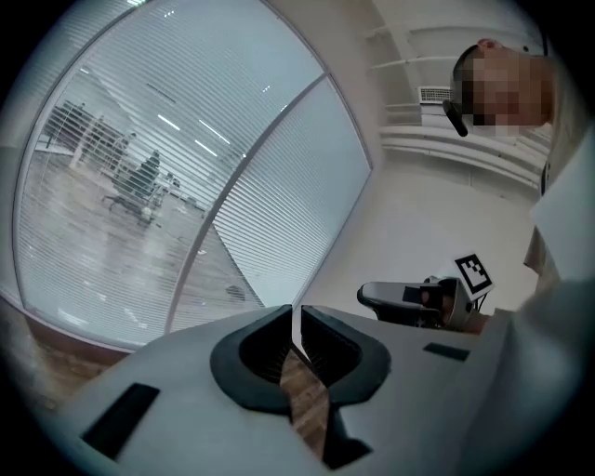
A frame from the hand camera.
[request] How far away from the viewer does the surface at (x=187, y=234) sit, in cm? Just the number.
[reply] 56.0
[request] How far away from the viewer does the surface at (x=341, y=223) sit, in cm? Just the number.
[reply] 140.3
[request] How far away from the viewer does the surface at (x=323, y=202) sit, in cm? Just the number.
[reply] 111.0
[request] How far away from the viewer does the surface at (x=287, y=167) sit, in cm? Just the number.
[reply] 79.5
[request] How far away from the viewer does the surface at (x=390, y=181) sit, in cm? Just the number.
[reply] 156.3
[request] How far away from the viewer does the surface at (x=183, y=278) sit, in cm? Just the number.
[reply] 59.9
